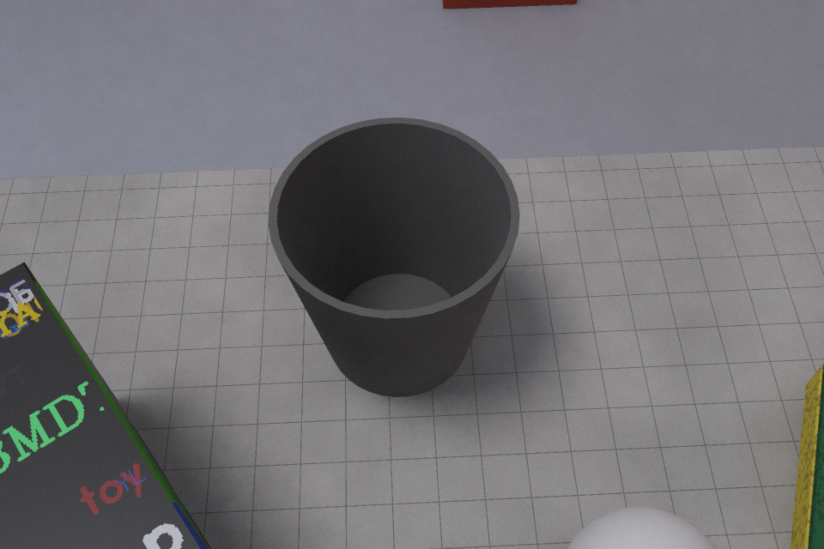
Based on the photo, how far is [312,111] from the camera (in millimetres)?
1557

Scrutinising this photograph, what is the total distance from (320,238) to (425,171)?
0.05 meters

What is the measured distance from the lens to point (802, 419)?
34.9 centimetres

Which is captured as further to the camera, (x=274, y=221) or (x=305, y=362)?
(x=305, y=362)

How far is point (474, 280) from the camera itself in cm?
35.2

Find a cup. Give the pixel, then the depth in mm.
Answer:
(395, 246), 373 mm

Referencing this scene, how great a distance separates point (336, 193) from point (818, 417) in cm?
20.3

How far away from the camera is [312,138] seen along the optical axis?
1.52 metres

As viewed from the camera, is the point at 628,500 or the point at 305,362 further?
the point at 305,362

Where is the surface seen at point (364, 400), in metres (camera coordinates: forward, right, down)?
(0.357, -0.019, 0.051)

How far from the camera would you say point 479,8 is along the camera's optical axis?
1.70 m

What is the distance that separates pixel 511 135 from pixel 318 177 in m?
1.23

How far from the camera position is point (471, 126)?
153.4cm

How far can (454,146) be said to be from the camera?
12.77 inches

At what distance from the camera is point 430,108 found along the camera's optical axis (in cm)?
155.8

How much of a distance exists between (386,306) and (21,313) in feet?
0.51

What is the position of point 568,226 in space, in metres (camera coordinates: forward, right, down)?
(0.405, 0.072, -0.022)
